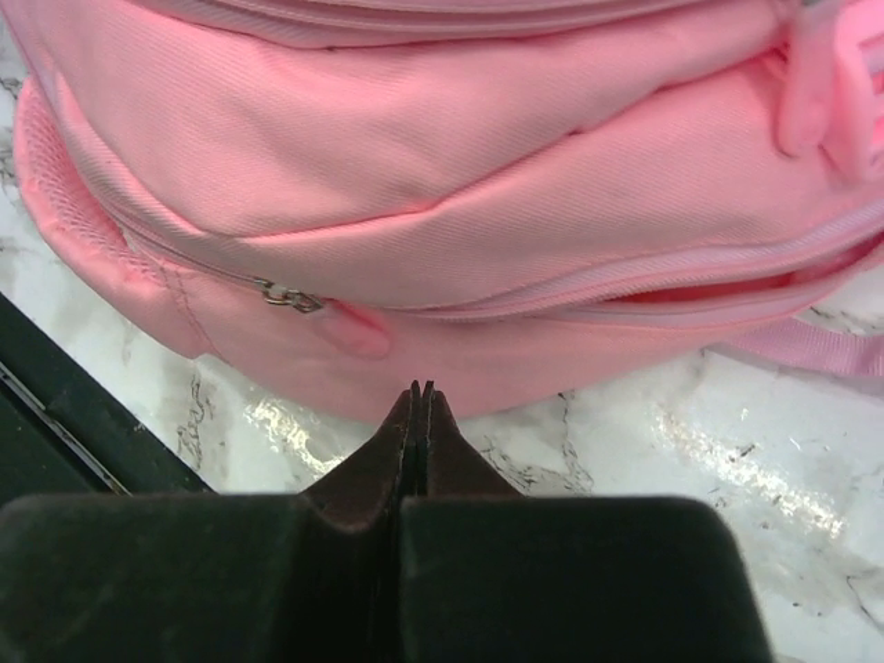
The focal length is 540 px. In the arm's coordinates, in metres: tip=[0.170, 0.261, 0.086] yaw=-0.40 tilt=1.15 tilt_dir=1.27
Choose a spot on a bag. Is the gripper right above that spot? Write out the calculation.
Bag: at (507, 200)
Going straight down, the gripper lands at: (468, 430)
Offset right in the picture ≈ 0.029 m
Offset up in the picture ≈ 0.034 m
Picture right, in the arm's axes = (cos(yaw), sin(yaw)) = (cos(-0.40), sin(-0.40)) = (0.921, -0.389)
Picture up, in the arm's axes = (-sin(yaw), cos(yaw)) = (0.389, 0.921)
Move = offset right × picture right + offset up × picture up = 0.029 × (0.921, -0.389) + 0.034 × (0.389, 0.921) = (0.040, 0.020) m
Goal = tip + move = (0.170, 0.261) + (0.040, 0.020) = (0.210, 0.281) m
Length of the move = √(0.040² + 0.020²) = 0.045 m
Lined up (within 0.02 m)? 0.045 ≥ 0.02, so no
